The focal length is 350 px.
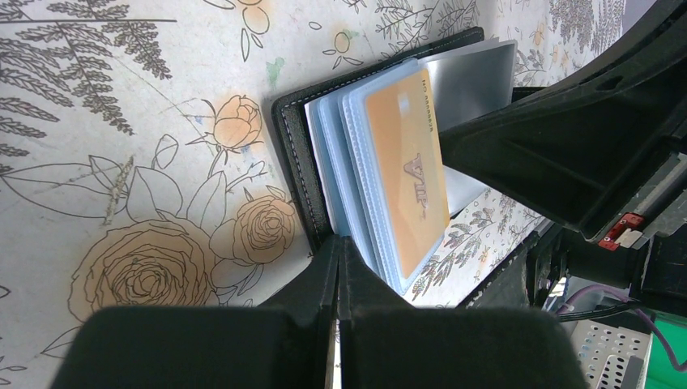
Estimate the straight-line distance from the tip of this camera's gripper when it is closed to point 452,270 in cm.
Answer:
11.8

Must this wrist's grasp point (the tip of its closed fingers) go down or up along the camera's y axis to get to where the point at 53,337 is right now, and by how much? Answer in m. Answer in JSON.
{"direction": "down", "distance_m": 0.018}

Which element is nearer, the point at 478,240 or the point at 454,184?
the point at 454,184

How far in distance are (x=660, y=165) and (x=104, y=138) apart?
0.630ft

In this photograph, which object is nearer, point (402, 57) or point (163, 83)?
point (163, 83)

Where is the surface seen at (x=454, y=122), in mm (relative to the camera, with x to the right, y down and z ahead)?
(60, -41, 190)

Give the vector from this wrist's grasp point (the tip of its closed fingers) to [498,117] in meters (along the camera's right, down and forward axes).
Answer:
(0.075, -0.057, 0.016)

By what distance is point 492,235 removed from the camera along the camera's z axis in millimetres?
273

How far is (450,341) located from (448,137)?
157 millimetres

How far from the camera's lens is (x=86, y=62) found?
0.284ft

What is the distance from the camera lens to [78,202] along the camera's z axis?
90 millimetres

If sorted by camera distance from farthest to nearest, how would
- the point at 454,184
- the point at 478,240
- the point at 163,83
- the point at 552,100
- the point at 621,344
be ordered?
the point at 621,344
the point at 478,240
the point at 454,184
the point at 552,100
the point at 163,83

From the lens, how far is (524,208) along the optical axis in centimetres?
31.4

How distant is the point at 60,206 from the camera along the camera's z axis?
0.286 feet

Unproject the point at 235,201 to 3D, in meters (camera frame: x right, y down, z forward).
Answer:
(-0.038, 0.001, 0.120)

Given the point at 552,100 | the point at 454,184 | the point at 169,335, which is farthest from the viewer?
the point at 454,184

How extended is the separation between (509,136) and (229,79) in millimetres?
127

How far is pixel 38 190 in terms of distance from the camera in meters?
0.08

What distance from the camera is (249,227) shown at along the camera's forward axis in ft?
0.41

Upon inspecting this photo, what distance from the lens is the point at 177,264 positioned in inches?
4.31

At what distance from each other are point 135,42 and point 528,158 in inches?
6.44

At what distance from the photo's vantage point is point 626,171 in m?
0.14

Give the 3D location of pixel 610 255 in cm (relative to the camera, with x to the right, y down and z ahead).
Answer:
(26.6, 5.8, 34.6)

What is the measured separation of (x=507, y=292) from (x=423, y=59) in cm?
23.5

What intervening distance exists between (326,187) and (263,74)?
4.7cm

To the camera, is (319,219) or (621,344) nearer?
(319,219)

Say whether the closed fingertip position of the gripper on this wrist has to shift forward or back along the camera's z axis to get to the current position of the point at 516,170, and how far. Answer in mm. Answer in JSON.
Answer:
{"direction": "forward", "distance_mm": 22}
